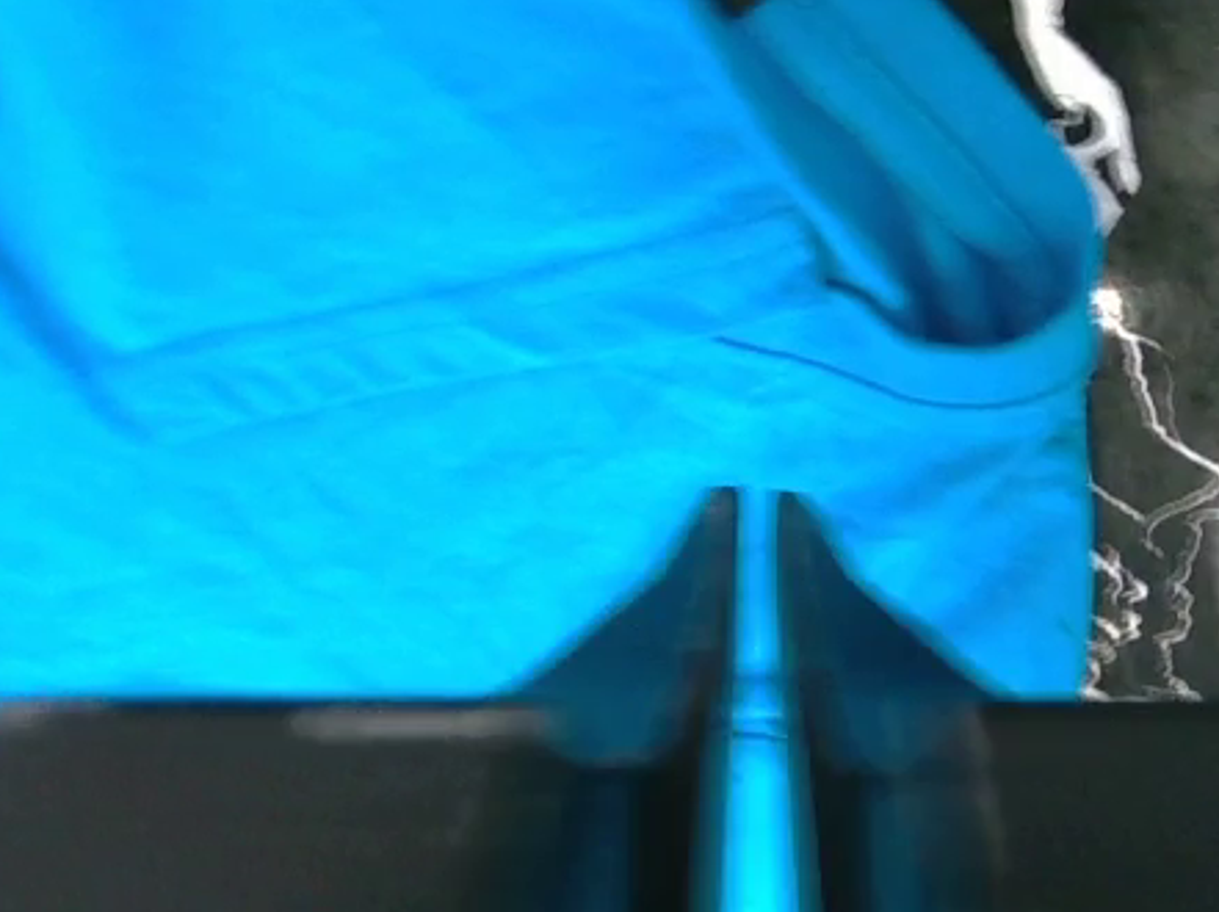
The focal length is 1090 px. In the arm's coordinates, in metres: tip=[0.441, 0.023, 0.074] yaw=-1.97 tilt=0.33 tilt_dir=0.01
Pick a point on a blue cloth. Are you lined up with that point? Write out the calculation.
Blue cloth: pixel (357, 247)
Spot straight below the gripper: (800, 298)
Error right in the image ≈ -0.085 m
Error up in the image ≈ 0.005 m
Image right, in the arm's axes = (cos(yaw), sin(yaw)) = (cos(-1.97), sin(-1.97)) = (-0.389, -0.921)
Image up, in the arm's axes = (-sin(yaw), cos(yaw)) = (0.921, -0.389)
Move = error right × image right + error up × image up = -0.085 × (-0.389, -0.921) + 0.005 × (0.921, -0.389) = (0.038, 0.076) m
Target = tip + move = (0.441, 0.023) + (0.038, 0.076) = (0.479, 0.099) m
Distance to move = √(0.038² + 0.076²) = 0.085 m
Lined up (within 0.02 m)? 0.085 ≥ 0.02, so no
